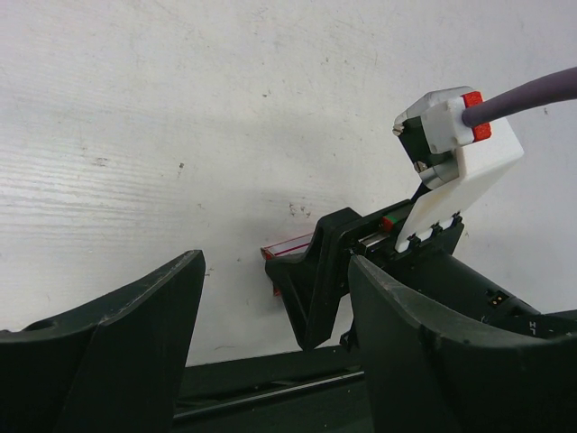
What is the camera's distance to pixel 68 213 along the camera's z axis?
0.716ft

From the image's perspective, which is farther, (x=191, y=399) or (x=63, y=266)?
(x=191, y=399)

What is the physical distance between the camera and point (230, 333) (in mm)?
264

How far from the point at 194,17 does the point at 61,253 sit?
199mm

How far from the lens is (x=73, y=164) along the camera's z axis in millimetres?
222

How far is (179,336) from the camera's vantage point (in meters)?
0.119

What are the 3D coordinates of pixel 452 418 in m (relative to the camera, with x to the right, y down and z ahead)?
(0.029, 0.034, 0.061)

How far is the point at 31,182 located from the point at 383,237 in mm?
207

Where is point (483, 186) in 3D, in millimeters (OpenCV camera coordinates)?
(97, -17, 173)

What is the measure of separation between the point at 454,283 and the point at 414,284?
0.065 feet

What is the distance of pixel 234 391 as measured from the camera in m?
0.264

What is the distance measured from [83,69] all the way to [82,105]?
0.024 metres

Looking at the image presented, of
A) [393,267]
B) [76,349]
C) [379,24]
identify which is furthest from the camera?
[379,24]

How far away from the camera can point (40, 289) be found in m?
0.207

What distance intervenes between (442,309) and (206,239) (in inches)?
7.89

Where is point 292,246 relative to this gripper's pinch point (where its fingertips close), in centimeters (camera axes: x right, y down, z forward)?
(1.0, 0.4, 13.4)

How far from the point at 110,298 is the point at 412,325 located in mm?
75

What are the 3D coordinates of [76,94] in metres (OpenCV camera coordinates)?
(-0.136, -0.082, 0.227)

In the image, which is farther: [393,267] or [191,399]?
[191,399]

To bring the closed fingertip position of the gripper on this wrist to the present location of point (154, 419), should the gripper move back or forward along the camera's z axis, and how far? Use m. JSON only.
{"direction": "back", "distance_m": 0.051}

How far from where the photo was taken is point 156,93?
25.4 cm

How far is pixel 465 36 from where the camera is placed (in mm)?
469

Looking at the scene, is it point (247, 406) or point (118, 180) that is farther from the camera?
point (247, 406)

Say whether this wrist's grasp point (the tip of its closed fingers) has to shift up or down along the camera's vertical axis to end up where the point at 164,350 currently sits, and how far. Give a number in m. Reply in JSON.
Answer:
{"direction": "down", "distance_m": 0.021}

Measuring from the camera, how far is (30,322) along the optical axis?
20.3 cm

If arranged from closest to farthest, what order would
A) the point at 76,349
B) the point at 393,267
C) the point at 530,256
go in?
the point at 76,349, the point at 393,267, the point at 530,256

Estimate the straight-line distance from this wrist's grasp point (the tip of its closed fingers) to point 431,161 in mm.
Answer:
83
